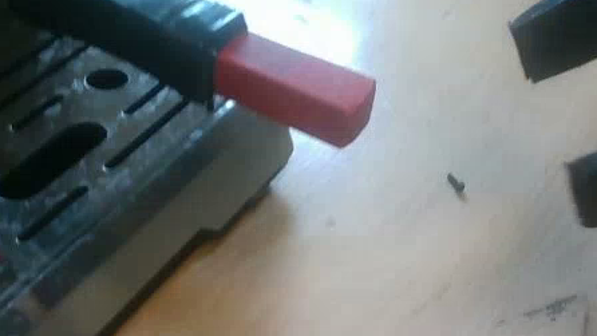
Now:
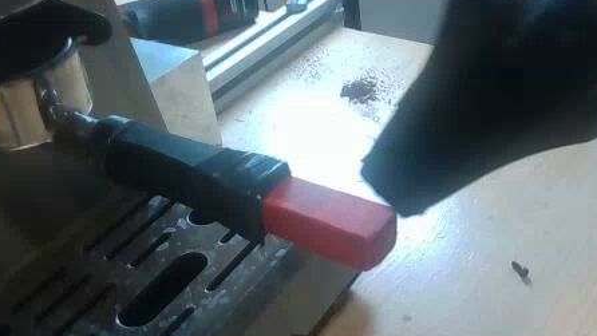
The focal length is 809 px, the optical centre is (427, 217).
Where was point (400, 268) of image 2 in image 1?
[327, 167]
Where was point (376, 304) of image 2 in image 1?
[297, 204]
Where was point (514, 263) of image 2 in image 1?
[450, 175]
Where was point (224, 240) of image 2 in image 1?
[128, 111]
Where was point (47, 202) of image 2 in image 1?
out of view
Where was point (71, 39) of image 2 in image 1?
out of view
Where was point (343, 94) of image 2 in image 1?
out of view
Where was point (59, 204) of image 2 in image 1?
out of view
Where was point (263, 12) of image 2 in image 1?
out of view
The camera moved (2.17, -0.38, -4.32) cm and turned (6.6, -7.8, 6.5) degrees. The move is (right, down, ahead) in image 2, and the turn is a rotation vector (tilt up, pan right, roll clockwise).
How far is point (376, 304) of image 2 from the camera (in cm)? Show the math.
Match in image 1: (297, 204)
Lens distortion: small
With the camera's turn undone = (297, 204) rotated by (-6.6, 7.8, -6.5) degrees = (412, 305)
Shift in x = 412 − 376 = 36 px
Pixels from centre = 412 − 427 = -15 px
Depth = (focal length × move right − pixels from centre × move ahead) / shift = (809 × 2.17 − (-15) × (-4.32)) / 36 = (1755.53 − 64.8) / 36 = 1690.73 / 36 = 47.0 cm
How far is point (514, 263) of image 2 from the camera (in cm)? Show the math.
Match in image 1: (450, 175)
Lens distortion: small
With the camera's turn undone = (450, 175) rotated by (-6.6, 7.8, -6.5) degrees = (562, 260)
Shift in x = 562 − 514 = 48 px
Pixels from centre = 562 − 427 = 135 px
Depth = (focal length × move right − pixels from centre × move ahead) / shift = (809 × 2.17 − 135 × (-4.32)) / 48 = (1755.53 − (-583.2)) / 48 = 2338.73 / 48 = 48.7 cm
